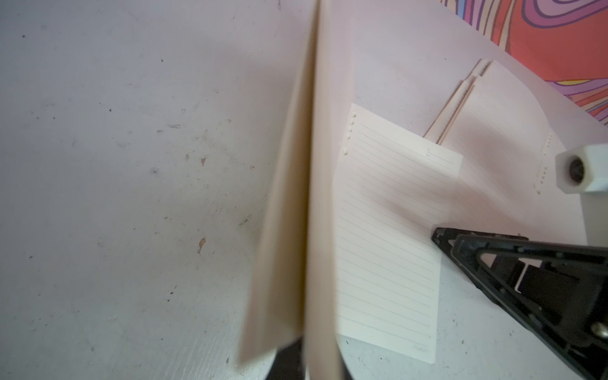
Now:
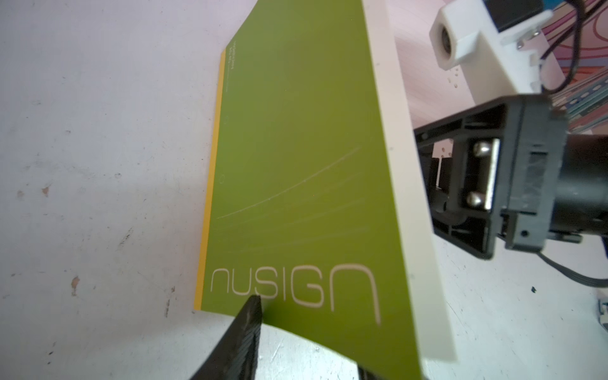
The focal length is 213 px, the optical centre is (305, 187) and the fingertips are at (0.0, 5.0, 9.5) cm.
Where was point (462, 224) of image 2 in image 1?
[583, 348]
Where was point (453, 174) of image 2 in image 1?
[576, 297]
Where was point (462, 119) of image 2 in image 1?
[605, 258]
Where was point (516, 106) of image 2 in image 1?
out of view
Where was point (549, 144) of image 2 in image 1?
out of view
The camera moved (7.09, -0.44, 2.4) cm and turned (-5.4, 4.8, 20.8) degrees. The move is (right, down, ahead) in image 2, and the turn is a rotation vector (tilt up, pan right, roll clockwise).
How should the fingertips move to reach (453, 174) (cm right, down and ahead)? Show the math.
In image 1: (576, 297)
Lens distortion: small
With the camera's turn undone = (576, 297) rotated by (5.4, -4.8, -20.8) degrees = (544, 177)
Shift in x = 544 − 453 = 91 px
Pixels from centre = 544 − 305 = 239 px
Depth = (focal length × move right − pixels from centre × move ahead) / shift = (213 × 7.09 − 239 × 2.4) / 91 = (1510.17 − 573.6) / 91 = 936.57 / 91 = 10.3 cm
Right of the camera = (x − centre x) × depth / focal length = (453 − 305) × 10.3 / 213 = 7.2 cm
Down from the camera = (y − centre y) × depth / focal length = (174 − 187) × 10.3 / 213 = -0.6 cm
Offset = (right, down, depth) − fingertips = (7.2, -0.6, 10.3) − (0.0, 5.0, 9.5) = (7.2, -5.6, 0.8) cm
Would closing now pinch that exact spot? no
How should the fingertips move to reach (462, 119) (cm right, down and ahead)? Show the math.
In image 1: (605, 258)
Lens distortion: small
With the camera's turn undone = (605, 258) rotated by (5.4, -4.8, -20.8) degrees = (558, 135)
Shift in x = 558 − 462 = 96 px
Pixels from centre = 558 − 305 = 253 px
Depth = (focal length × move right − pixels from centre × move ahead) / shift = (213 × 7.09 − 253 × 2.4) / 96 = (1510.17 − 607.2) / 96 = 902.97 / 96 = 9.4 cm
Right of the camera ≈ 7.0 cm
Down from the camera ≈ -2.8 cm
Offset = (right, down, depth) − fingertips = (7.0, -2.8, 9.4) − (0.0, 5.0, 9.5) = (7.0, -7.8, -0.1) cm
Would closing now pinch that exact spot? no
